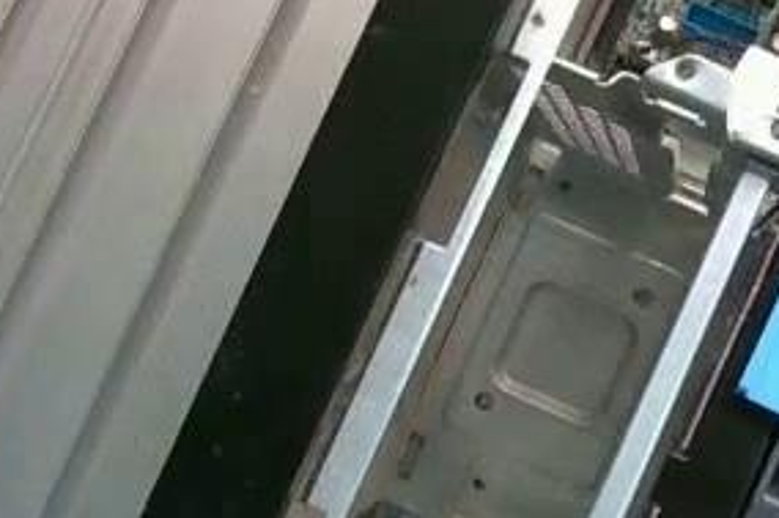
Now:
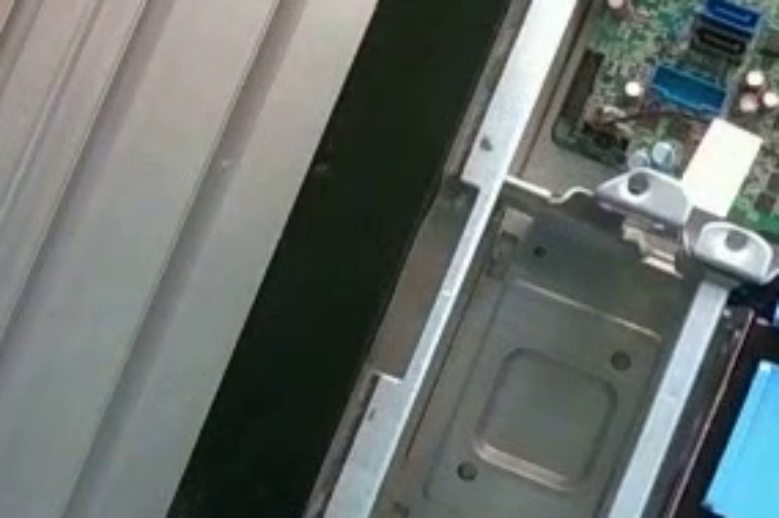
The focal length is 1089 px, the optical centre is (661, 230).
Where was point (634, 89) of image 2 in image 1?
[668, 24]
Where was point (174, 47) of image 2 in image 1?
out of view
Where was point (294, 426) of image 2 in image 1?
[338, 285]
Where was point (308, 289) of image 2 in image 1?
[357, 150]
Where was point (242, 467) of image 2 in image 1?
[285, 324]
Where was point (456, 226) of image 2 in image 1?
[505, 100]
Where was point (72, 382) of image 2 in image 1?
[96, 298]
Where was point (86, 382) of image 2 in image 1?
[109, 299]
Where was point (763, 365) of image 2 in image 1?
out of view
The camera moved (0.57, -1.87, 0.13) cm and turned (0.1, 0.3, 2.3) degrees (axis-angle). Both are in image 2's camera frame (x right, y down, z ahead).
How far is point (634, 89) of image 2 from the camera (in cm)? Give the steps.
Match in image 1: (668, 24)
Lens distortion: small
Corrected for the turn = (668, 24) rotated by (-0.1, -0.3, -2.3) degrees = (654, 26)
Shift in y = 26 - 89 = -63 px
Pixels from centre = 26 - 230 = -204 px
Depth = (focal length * move down - pixels from centre * move ahead) / shift = (1089 * (-1.87) - (-204) * 0.13) / (-63) = (-2036.43 - (-26.52)) / (-63) = -2009.91 / (-63) = 31.9 cm
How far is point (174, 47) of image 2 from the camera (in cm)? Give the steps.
Match in image 1: out of view, so can't triangulate
Estimated depth ~ 34.5 cm
